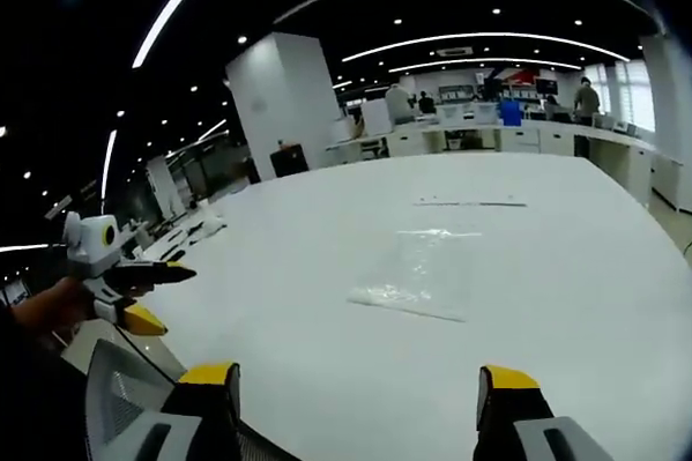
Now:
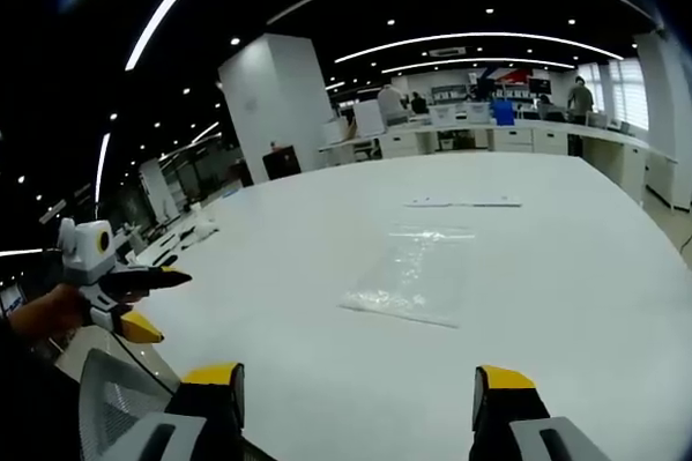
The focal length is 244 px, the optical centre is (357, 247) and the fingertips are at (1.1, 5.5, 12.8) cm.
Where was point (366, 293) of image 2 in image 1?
[373, 287]
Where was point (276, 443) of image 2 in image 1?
[281, 435]
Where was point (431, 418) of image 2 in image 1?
[436, 412]
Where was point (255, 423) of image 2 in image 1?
[259, 416]
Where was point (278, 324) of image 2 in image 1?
[285, 317]
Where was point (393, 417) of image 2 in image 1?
[398, 410]
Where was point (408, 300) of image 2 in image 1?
[415, 295]
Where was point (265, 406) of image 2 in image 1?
[269, 398]
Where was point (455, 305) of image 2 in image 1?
[461, 300]
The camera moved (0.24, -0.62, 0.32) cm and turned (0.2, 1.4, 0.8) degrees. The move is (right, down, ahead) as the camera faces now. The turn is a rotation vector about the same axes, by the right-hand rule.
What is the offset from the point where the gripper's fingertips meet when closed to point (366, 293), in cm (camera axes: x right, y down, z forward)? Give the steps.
Same point in image 1: (373, 287)
Lens distortion: small
Without the rotation = (373, 287) rotated by (-0.2, -1.4, -0.8) degrees = (368, 288)
Shift in y = 288 - 293 = -5 px, too small to triangulate
Depth: about 36.4 cm
Right of the camera = (x - centre x) * depth / focal length = (366 - 357) * 36.4 / 244 = 1.3 cm
Down from the camera = (y - centre y) * depth / focal length = (293 - 247) * 36.4 / 244 = 6.9 cm
From the fingertips = (right, down, depth) - fingertips = (1.3, 6.9, 36.4) - (1.1, 5.5, 12.8) = (0.2, 1.4, 23.6) cm
Between the fingers? no
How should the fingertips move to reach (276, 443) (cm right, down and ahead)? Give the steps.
Same point in image 1: (281, 435)
Lens distortion: too large to triangulate
Depth: about 18.3 cm
Right of the camera: about -8.4 cm
Down from the camera: about 20.4 cm
From the fingertips = (right, down, depth) - fingertips = (-8.4, 20.4, 18.3) - (1.1, 5.5, 12.8) = (-9.5, 14.9, 5.5) cm
Between the fingers? no
